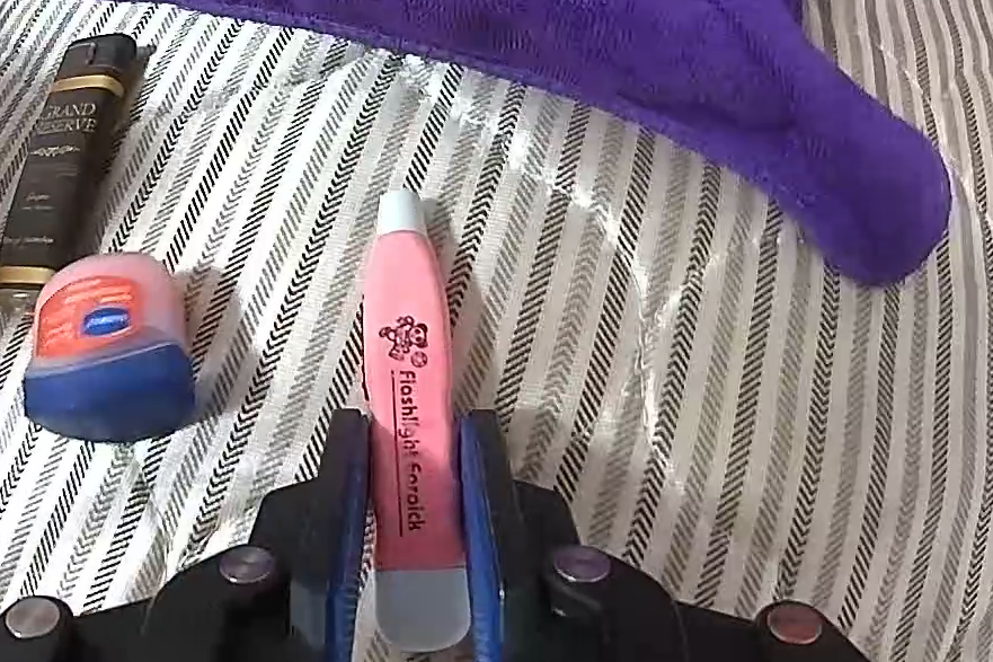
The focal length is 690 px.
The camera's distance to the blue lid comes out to 0.119 meters.
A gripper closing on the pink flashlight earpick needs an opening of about 0.014 meters.
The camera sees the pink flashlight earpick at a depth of 0.120 meters.
